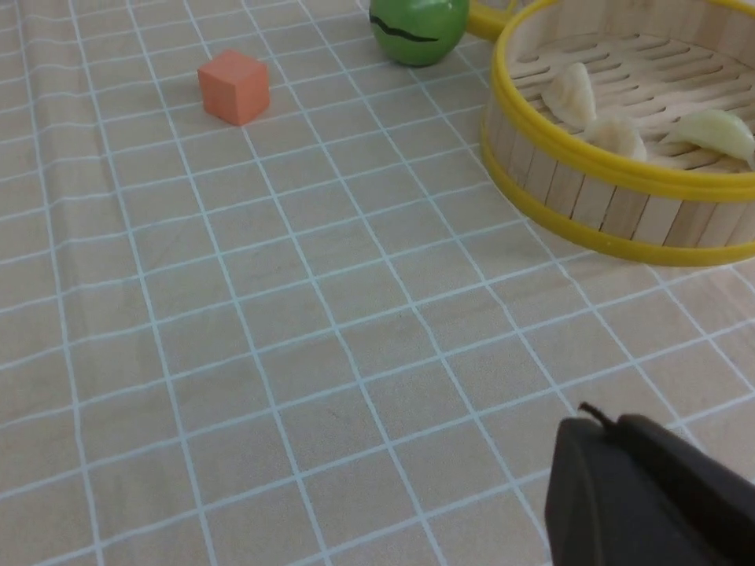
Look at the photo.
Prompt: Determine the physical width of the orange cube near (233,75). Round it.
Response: ~5 centimeters.

